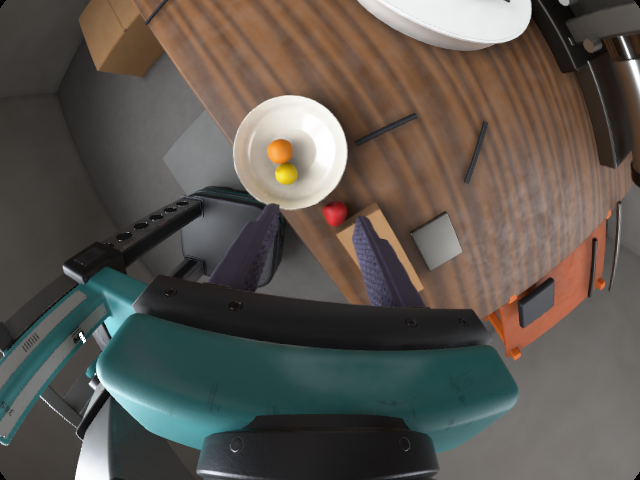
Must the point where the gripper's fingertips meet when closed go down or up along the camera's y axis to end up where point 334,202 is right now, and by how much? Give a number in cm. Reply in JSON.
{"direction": "up", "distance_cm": 6.2}

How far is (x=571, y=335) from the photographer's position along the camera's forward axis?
960 millimetres

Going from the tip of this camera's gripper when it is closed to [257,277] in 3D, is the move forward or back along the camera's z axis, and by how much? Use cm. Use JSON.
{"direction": "back", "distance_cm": 7.5}

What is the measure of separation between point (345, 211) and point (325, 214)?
4.1 cm

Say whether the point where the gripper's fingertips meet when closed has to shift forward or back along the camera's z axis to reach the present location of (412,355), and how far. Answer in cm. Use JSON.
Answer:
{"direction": "back", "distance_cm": 14.7}

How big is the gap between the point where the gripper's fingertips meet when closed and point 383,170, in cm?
31.8

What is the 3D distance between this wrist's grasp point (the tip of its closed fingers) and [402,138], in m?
0.343

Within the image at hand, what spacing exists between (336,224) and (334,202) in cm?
4.6

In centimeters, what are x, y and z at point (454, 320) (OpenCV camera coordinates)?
(5.1, 3.1, 7.7)

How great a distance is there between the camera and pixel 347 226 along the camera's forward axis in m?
0.473

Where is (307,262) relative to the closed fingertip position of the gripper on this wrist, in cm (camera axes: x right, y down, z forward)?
(-7.4, 15.4, 125.1)

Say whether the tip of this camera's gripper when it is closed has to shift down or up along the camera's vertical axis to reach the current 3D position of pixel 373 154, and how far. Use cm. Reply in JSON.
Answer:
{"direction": "up", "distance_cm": 15.8}

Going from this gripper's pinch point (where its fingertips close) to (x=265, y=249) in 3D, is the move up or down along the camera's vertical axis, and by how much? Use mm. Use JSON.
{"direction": "down", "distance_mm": 21}

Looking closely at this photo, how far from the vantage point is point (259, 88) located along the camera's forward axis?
417 mm

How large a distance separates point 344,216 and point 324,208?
0.043 m

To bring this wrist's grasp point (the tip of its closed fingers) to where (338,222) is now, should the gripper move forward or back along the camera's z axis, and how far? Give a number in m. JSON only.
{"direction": "forward", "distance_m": 0.272}

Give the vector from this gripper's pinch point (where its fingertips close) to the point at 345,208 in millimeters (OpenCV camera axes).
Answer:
(54, -48, 267)

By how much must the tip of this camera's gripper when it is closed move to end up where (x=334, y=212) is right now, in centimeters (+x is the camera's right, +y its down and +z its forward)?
(3.1, -3.9, 25.8)

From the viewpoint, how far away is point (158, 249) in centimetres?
154.4

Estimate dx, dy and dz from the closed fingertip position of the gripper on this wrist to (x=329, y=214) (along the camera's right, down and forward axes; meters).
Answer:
(0.022, -0.035, 0.264)
